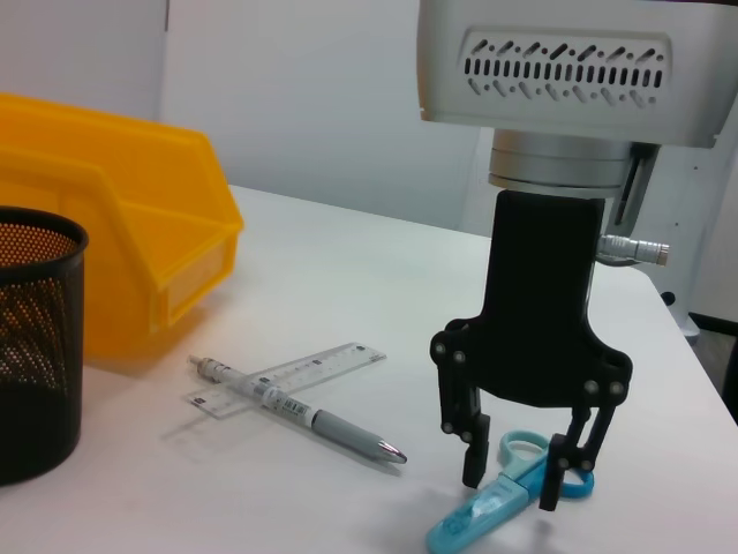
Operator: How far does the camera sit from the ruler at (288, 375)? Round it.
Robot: 17 inches
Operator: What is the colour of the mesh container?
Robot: The mesh container is black.
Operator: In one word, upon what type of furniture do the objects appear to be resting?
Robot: Table
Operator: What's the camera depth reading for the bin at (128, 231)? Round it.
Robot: 15 inches
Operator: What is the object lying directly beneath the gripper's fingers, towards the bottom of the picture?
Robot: It is a pair of scissors.
